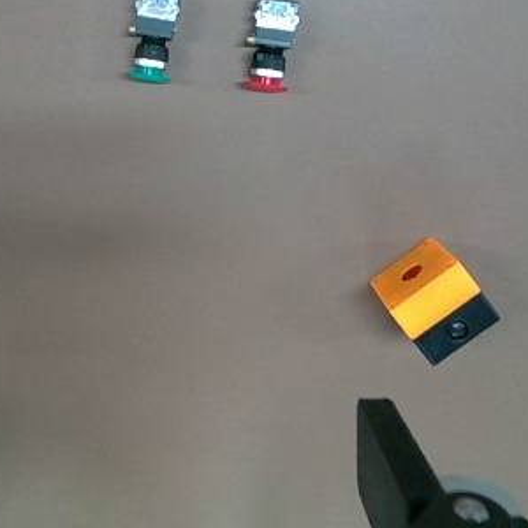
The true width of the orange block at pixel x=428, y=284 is 7cm.
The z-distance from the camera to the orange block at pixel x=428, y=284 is 57cm.
